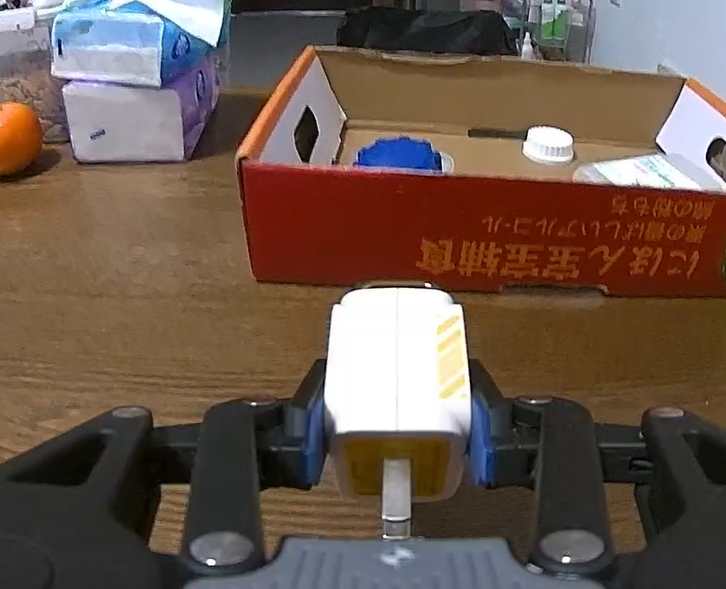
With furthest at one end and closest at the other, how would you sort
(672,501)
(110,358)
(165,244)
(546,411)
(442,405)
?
(165,244)
(110,358)
(442,405)
(546,411)
(672,501)

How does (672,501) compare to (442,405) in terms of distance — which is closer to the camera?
(672,501)

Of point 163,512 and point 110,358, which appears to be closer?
point 163,512

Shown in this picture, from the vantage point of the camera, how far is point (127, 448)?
85 millimetres

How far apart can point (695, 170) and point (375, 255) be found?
218mm

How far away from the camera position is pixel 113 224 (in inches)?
14.50

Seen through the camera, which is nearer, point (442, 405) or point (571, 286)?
point (442, 405)

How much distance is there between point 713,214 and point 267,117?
249 millimetres

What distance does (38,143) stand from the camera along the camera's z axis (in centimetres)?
43.0

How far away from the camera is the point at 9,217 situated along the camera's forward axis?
1.235ft

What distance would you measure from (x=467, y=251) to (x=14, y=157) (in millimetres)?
360

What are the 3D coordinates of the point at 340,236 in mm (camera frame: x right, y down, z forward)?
(-11, -29, 297)

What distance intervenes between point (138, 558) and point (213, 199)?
357 millimetres

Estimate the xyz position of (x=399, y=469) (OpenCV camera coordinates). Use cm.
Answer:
(0.7, 3.8, 12.5)

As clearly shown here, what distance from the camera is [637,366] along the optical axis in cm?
26.8

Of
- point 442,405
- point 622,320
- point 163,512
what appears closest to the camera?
point 442,405

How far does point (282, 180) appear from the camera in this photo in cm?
27.8

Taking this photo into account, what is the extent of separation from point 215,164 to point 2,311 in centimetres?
20.4

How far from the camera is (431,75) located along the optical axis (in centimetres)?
46.5

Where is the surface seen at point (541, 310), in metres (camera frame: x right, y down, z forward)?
(0.092, 0.010, 0.303)

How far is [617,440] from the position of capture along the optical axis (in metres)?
0.10

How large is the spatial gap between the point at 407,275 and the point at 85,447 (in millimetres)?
235

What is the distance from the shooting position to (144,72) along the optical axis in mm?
394
